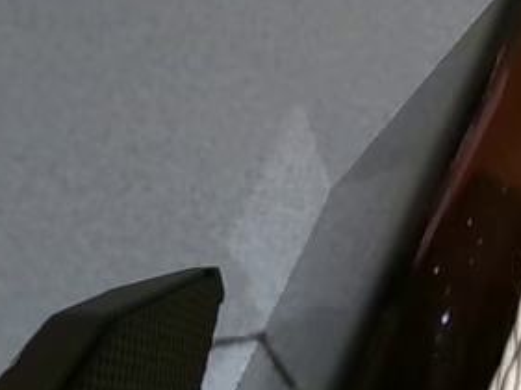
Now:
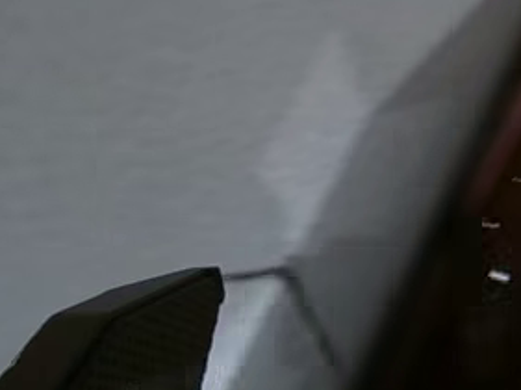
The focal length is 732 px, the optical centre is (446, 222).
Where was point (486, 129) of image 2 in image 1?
[426, 199]
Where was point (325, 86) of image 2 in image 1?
[292, 160]
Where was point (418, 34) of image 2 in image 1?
[379, 108]
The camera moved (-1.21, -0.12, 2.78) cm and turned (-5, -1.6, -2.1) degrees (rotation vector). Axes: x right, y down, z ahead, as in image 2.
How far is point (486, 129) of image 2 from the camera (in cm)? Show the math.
In image 1: (426, 199)
Lens distortion: small
Without the rotation = (426, 199) rotated by (5, 1.6, 2.1) degrees = (448, 134)
Parallax in x = 448 − 486 = -38 px
Pixels from centre = 448 − 446 = 2 px
Depth = (focal length × move right − pixels from centre × move ahead) / parallax = (732 × (-1.21) − 2 × 2.78) / (-38) = (-885.72 − 5.56) / (-38) = -891.28 / (-38) = 23.5 cm
